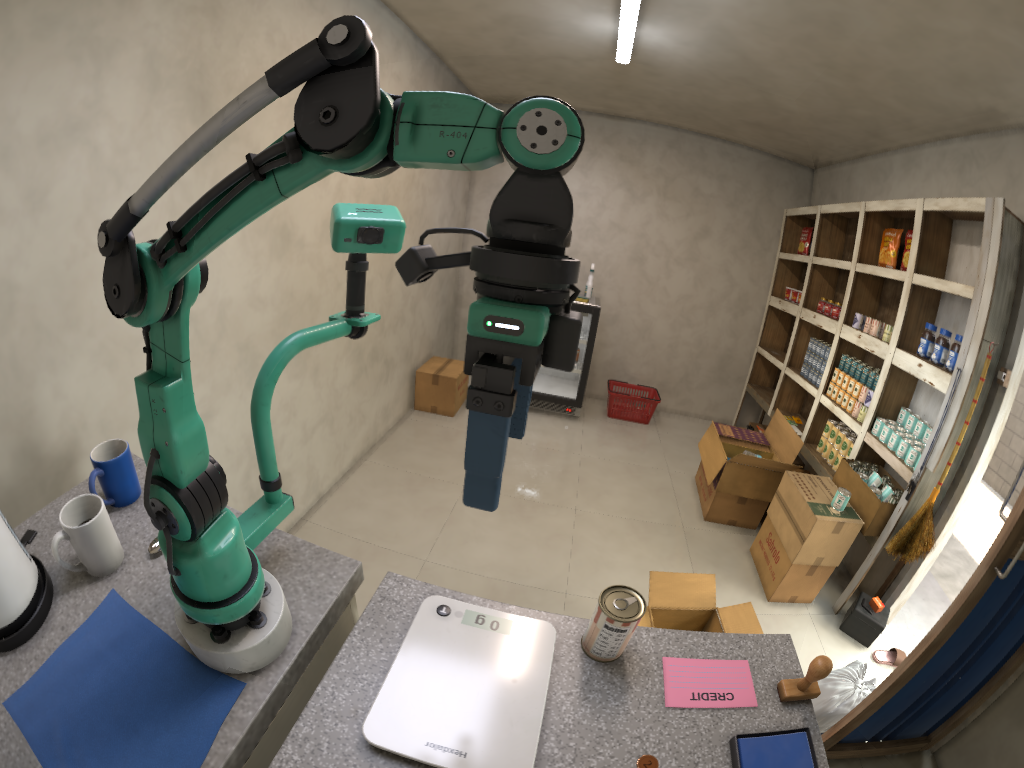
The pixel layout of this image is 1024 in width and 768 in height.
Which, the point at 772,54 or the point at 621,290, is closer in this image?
the point at 772,54

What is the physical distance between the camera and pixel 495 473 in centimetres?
20.2

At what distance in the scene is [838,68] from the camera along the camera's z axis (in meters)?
1.05

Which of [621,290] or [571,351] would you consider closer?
[571,351]

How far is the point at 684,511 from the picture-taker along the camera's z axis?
2.17 m

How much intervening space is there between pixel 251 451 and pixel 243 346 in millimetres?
399

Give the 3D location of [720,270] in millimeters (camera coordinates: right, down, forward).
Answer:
(1698, -925, 3040)

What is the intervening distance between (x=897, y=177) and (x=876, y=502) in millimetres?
1907

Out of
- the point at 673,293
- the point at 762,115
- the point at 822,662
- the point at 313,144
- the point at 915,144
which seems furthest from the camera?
the point at 673,293

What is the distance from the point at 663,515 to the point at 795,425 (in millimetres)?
1221

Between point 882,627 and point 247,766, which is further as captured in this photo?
point 882,627

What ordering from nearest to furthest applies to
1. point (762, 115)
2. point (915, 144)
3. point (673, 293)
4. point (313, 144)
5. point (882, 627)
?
point (313, 144) < point (882, 627) < point (915, 144) < point (762, 115) < point (673, 293)

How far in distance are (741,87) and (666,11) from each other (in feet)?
2.68

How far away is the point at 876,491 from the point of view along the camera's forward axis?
4.303 ft

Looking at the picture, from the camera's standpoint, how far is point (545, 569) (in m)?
1.68

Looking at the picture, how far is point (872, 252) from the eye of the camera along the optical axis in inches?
66.74

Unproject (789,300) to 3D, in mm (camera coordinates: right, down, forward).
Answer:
(2177, -655, 2746)

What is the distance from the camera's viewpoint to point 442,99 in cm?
17.2

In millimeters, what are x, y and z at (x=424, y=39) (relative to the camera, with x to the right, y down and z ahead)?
(-483, -1903, 1731)

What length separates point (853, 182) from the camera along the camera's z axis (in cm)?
200.7

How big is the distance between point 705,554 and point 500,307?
2.10 meters

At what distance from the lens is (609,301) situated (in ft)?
10.87

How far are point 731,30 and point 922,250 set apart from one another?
131.4cm
